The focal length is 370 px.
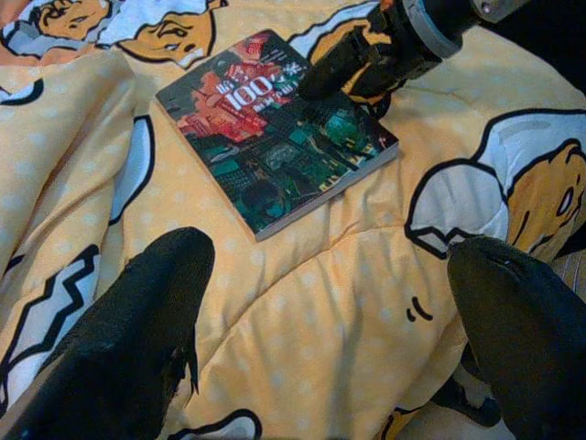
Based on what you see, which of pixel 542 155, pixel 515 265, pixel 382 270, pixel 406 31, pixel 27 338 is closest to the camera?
pixel 515 265

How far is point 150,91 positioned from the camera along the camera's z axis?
384mm

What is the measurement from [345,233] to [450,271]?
0.645ft

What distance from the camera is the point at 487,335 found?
0.270 ft

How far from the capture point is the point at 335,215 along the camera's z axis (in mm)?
300

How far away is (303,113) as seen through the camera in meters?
0.337

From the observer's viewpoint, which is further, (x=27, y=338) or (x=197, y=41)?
(x=197, y=41)

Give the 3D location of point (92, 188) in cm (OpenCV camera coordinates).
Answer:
(-16.0, -2.5, 29.2)

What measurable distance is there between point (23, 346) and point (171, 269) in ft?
0.681

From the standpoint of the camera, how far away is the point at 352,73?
0.981 feet

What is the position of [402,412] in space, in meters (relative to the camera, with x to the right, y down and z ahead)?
(0.131, 0.239, 0.464)

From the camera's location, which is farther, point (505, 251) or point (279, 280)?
point (279, 280)

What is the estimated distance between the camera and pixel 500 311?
78mm

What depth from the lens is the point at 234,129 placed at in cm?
33.9

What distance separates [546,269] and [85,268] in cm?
26.9

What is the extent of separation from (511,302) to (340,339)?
22.4 cm

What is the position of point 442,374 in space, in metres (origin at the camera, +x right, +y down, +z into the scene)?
(0.174, 0.185, 0.447)

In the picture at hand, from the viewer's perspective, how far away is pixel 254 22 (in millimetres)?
440

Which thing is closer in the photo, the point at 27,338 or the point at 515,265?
the point at 515,265

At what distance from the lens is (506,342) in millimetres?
76

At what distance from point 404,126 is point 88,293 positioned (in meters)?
0.284

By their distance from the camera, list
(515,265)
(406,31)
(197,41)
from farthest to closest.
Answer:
(197,41) → (406,31) → (515,265)

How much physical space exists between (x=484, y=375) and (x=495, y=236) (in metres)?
0.291
